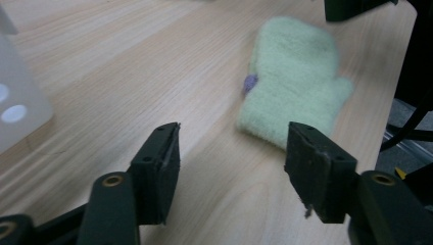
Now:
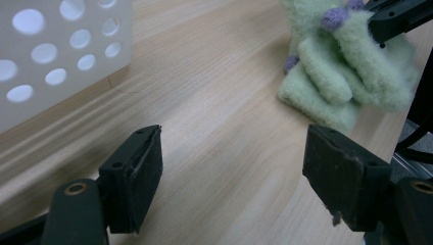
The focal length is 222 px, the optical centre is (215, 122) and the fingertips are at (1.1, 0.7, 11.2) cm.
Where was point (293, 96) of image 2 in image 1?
[250, 128]
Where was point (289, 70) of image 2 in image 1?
[248, 93]
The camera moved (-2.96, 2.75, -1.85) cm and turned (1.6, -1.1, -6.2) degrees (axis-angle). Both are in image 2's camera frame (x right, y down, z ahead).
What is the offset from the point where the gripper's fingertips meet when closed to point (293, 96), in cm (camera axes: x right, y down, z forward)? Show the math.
Same point in image 1: (250, 128)
Lens distortion: small
Corrected for the turn = (250, 128) rotated by (-1.6, 1.1, 6.2) degrees = (253, 138)
Parallax in y = 138 - 96 = 42 px
Pixels from centre = 138 - 122 = 16 px
Depth = (focal length * move down - pixels from centre * move ahead) / parallax = (222 * 2.75 - 16 * (-1.85)) / 42 = (610.5 - (-29.6)) / 42 = 640.1 / 42 = 15.2 cm
Right of the camera = (x - centre x) * depth / focal length = (293 - 215) * 15.2 / 222 = 5.3 cm
Down from the camera = (y - centre y) * depth / focal length = (96 - 122) * 15.2 / 222 = -1.8 cm
From the fingertips = (right, down, depth) - fingertips = (5.3, -1.8, 15.2) - (1.1, 0.7, 11.2) = (4.2, -2.5, 4.0) cm
Is that point where the fingertips would close? no
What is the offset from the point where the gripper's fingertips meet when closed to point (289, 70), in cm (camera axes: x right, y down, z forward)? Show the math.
Same point in image 1: (248, 93)
Lens distortion: small
Corrected for the turn = (248, 93) rotated by (-1.6, 1.1, 6.2) degrees = (255, 103)
Parallax in x = 255 - 289 = -34 px
Pixels from centre = 255 - 215 = 40 px
Depth = (focal length * move right - pixels from centre * move ahead) / parallax = (222 * (-2.96) - 40 * (-1.85)) / (-34) = (-657.12 - (-74)) / (-34) = -583.12 / (-34) = 17.2 cm
Right of the camera = (x - centre x) * depth / focal length = (289 - 215) * 17.2 / 222 = 5.7 cm
Down from the camera = (y - centre y) * depth / focal length = (70 - 122) * 17.2 / 222 = -4.0 cm
From the fingertips = (right, down, depth) - fingertips = (5.7, -4.0, 17.2) - (1.1, 0.7, 11.2) = (4.6, -4.7, 6.0) cm
Is that point where the fingertips would close? no
